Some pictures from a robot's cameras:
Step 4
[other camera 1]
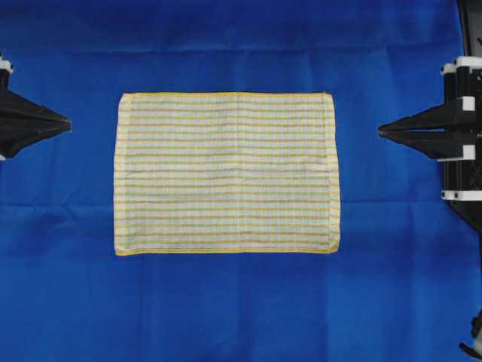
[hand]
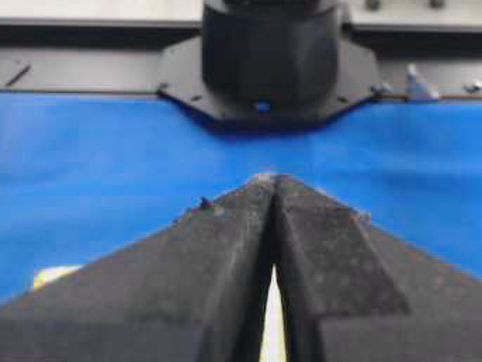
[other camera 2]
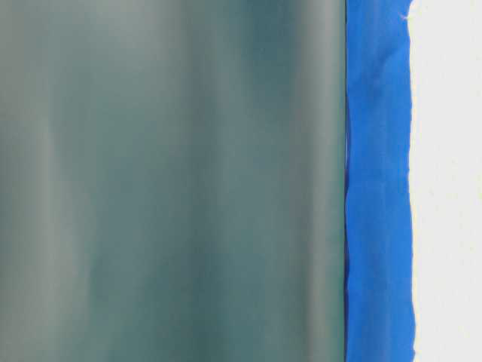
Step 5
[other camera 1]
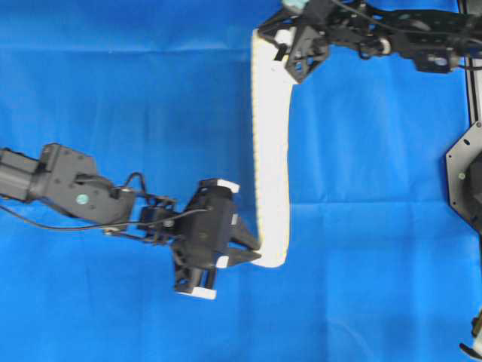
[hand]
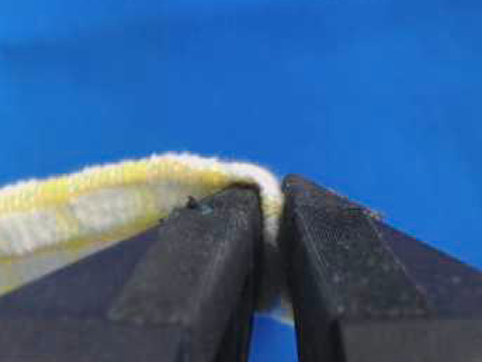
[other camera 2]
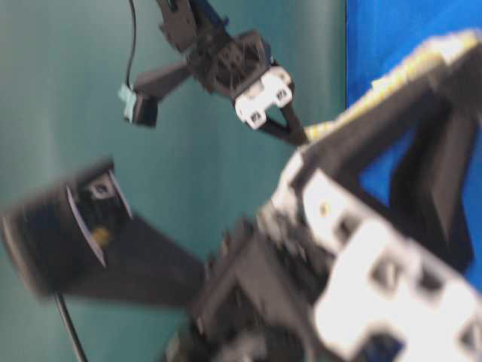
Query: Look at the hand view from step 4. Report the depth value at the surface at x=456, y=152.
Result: About 72.6 centimeters.
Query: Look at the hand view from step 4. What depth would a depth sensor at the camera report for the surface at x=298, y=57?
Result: Depth: 75.5 centimeters.
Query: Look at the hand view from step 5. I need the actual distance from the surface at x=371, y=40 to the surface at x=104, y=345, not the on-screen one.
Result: That's roughly 21.6 centimeters.
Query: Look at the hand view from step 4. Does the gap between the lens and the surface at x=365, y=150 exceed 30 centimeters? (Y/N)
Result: Y
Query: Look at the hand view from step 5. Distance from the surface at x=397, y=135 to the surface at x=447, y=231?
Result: About 3.4 centimeters.
